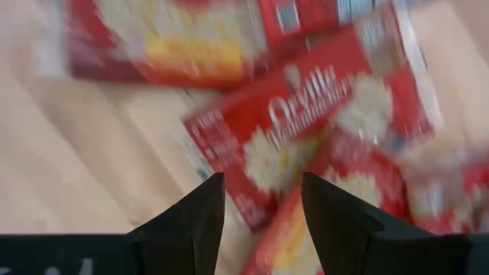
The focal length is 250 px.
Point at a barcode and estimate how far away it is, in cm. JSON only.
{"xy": [287, 15], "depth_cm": 17.6}
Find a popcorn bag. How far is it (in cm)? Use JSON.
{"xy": [361, 88], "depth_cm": 17.5}
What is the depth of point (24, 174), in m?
0.18
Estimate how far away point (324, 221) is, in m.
0.08
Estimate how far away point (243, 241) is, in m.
0.19
